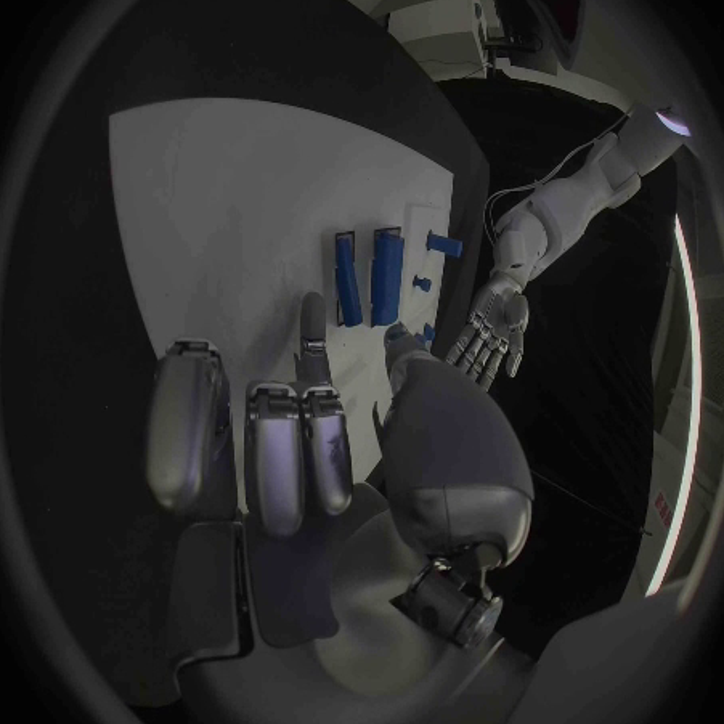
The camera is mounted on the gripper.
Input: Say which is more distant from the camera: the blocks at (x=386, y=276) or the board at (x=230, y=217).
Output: blocks
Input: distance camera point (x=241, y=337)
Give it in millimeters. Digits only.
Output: 115
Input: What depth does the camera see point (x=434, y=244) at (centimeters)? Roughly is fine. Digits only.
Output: 25
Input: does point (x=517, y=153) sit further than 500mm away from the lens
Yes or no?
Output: yes
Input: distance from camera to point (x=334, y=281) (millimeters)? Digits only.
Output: 163
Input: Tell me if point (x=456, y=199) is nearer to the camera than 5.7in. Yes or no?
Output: no
